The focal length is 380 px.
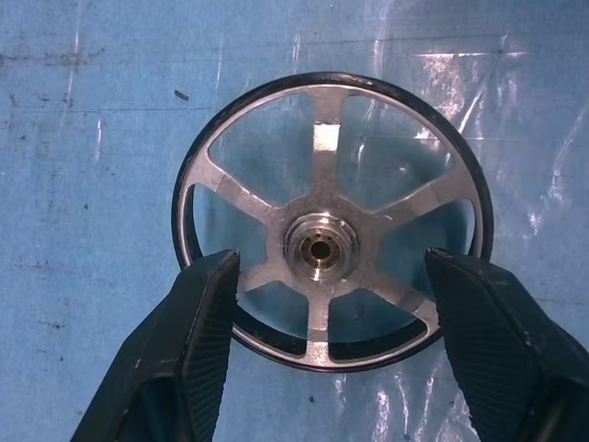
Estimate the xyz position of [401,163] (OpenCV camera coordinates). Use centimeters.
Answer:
(3.4, -1.8, 12.0)

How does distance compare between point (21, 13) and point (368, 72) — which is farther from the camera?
point (21, 13)

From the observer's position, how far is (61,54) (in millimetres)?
152

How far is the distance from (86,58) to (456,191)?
147 mm

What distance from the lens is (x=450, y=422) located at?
0.12m

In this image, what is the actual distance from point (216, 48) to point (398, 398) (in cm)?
13.7

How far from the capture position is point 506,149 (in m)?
0.11

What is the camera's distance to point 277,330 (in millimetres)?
130

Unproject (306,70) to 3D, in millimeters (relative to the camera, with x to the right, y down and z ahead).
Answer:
(4, -51, 128)

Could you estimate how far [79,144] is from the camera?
0.498 feet

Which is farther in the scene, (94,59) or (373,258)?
(94,59)

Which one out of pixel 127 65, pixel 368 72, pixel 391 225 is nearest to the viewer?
pixel 391 225

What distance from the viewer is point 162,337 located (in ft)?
0.21

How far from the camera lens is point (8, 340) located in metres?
0.17

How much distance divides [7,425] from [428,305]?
0.649ft

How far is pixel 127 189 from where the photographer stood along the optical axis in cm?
14.7

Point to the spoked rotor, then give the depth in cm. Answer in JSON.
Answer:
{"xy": [332, 220], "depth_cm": 9.9}
